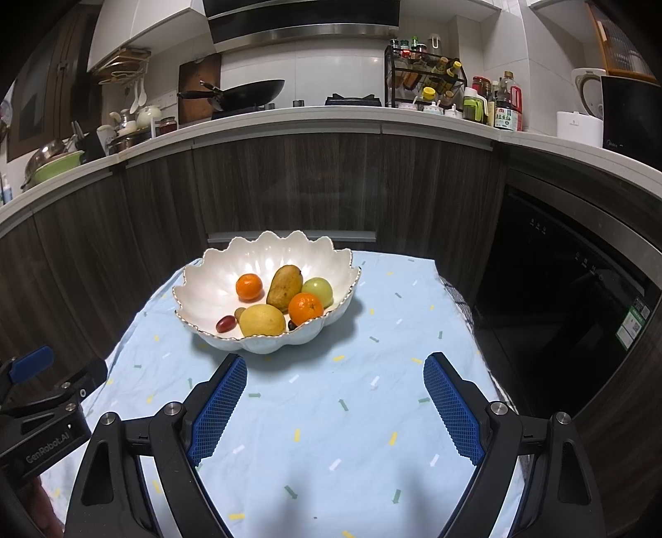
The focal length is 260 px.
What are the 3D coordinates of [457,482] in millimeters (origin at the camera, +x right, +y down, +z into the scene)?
(115, 186, 166)

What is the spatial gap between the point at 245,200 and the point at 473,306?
0.898 m

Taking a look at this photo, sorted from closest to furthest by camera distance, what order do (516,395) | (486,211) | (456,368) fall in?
1. (456,368)
2. (516,395)
3. (486,211)

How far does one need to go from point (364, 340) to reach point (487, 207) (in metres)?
0.670

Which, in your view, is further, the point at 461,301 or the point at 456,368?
the point at 461,301

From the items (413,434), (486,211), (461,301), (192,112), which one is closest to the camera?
(413,434)

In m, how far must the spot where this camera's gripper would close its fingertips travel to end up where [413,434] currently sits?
0.166

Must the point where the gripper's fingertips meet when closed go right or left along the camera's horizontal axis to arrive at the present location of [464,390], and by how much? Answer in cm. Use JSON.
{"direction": "right", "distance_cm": 4.6}

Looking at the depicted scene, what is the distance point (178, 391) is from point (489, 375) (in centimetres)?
39.2

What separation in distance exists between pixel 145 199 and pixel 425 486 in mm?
1102

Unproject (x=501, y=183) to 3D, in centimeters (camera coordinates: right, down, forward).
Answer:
(51.7, -31.9, 62.2)

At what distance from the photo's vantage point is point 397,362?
0.303 metres

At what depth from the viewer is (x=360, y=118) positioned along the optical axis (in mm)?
574

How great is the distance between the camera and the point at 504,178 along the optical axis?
1.988ft

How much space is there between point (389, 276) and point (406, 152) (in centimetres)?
40.9

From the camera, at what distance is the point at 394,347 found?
325 millimetres

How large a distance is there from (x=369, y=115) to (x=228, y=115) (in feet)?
1.872

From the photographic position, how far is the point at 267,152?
65.5cm

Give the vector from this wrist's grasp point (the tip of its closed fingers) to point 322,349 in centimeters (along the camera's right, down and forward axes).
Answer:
(-1.8, 4.7, 19.9)

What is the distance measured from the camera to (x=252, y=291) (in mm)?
393

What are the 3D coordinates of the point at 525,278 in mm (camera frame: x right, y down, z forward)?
(526, -19, 563)

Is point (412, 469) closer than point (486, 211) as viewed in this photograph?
Yes

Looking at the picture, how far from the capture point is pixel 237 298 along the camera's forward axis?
1.346ft

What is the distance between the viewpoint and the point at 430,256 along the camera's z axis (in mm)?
817

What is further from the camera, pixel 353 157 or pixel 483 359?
pixel 353 157

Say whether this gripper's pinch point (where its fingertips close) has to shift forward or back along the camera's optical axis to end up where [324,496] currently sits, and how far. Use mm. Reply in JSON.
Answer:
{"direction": "forward", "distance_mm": 39}

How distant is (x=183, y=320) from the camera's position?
277mm
